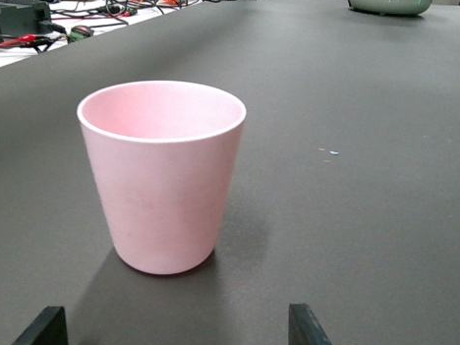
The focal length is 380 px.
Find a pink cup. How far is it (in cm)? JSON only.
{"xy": [144, 185], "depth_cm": 15.7}
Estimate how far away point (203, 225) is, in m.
0.183
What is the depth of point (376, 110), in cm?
42.3
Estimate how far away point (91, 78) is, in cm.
47.6
